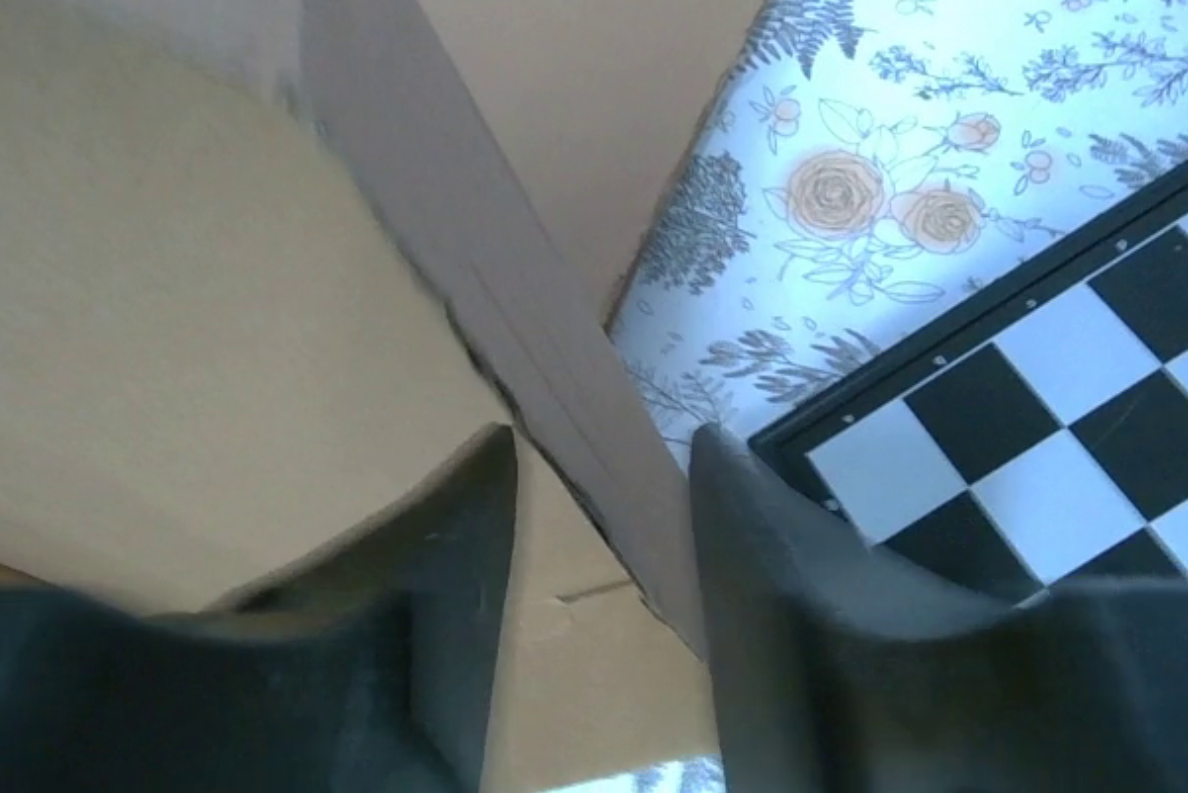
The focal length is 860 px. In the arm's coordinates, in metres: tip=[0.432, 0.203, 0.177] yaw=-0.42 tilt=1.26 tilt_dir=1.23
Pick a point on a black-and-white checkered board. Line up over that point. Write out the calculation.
Black-and-white checkered board: at (1143, 436)
Where the gripper would land: (722, 550)
Offset right in the image ≈ 0.132 m
Offset up in the image ≈ 0.028 m
Image right, in the arm's axes = (cos(yaw), sin(yaw)) = (cos(-0.42), sin(-0.42)) = (0.913, -0.408)
Image up, in the arm's axes = (-sin(yaw), cos(yaw)) = (0.408, 0.913)
Move = offset right * image right + offset up * image up = 0.132 * (0.913, -0.408) + 0.028 * (0.408, 0.913) = (0.132, -0.028) m
Goal = tip + move = (0.432, 0.203) + (0.132, -0.028) = (0.564, 0.175) m
Length of the move = sqrt(0.132^2 + (-0.028)^2) = 0.135 m
Lined up already (within 0.02 m)? 0.135 >= 0.02, so no
